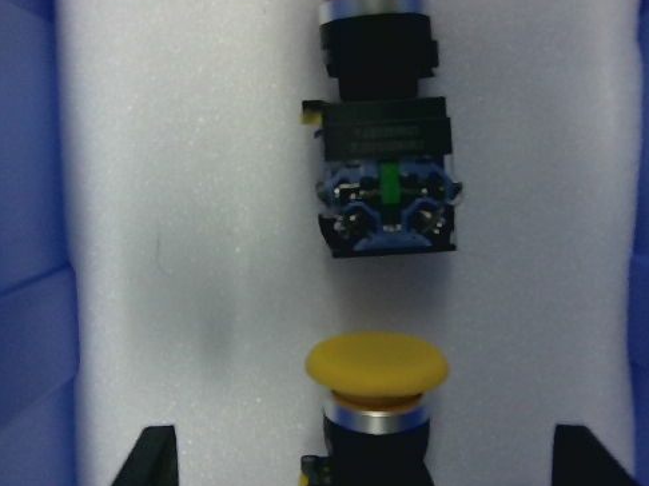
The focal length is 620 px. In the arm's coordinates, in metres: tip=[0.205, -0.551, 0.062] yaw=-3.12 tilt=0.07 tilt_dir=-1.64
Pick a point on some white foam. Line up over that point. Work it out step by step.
White foam: at (210, 283)
Where the gripper would land: (370, 437)
Error right in the image ~ -0.045 m
Error up in the image ~ 0.037 m
Image right, in the arm's axes = (cos(yaw), sin(yaw)) = (cos(-3.12), sin(-3.12)) = (-1.000, -0.022)
Image up, in the arm's axes = (-sin(yaw), cos(yaw)) = (0.022, -1.000)
Move = error right * image right + error up * image up = -0.045 * (-1.000, -0.022) + 0.037 * (0.022, -1.000) = (0.046, -0.036) m
Target = tip + move = (0.205, -0.551) + (0.046, -0.036) = (0.251, -0.587) m
Length of the move = sqrt(0.046**2 + (-0.036)**2) = 0.058 m
Already lined up (within 0.02 m)? 0.058 >= 0.02, so no
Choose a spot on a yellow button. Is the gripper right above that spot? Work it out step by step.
Yellow button: at (365, 363)
Where the gripper would land: (370, 437)
Error right in the image ~ -0.001 m
Error up in the image ~ 0.016 m
Image right, in the arm's axes = (cos(yaw), sin(yaw)) = (cos(-3.12), sin(-3.12)) = (-1.000, -0.022)
Image up, in the arm's axes = (-sin(yaw), cos(yaw)) = (0.022, -1.000)
Move = error right * image right + error up * image up = -0.001 * (-1.000, -0.022) + 0.016 * (0.022, -1.000) = (0.001, -0.016) m
Target = tip + move = (0.205, -0.551) + (0.001, -0.016) = (0.206, -0.567) m
Length of the move = sqrt(0.001**2 + (-0.016)**2) = 0.016 m
Lined up (within 0.02 m)? 0.016 < 0.02, so yes
